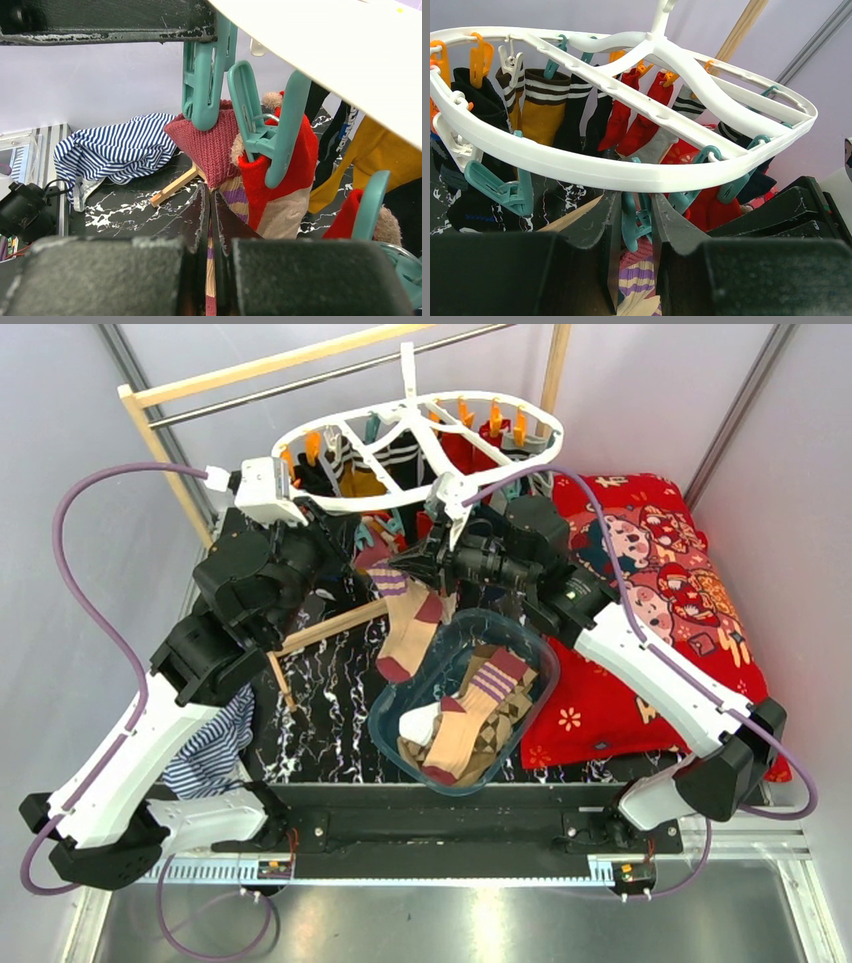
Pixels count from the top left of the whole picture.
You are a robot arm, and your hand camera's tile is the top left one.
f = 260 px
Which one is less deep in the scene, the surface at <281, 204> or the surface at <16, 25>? the surface at <16, 25>
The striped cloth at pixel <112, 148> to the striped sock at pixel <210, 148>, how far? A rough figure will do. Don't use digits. four hundred seventy-four millimetres
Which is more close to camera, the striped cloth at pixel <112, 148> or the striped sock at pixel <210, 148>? the striped sock
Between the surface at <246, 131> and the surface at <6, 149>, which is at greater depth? the surface at <6, 149>
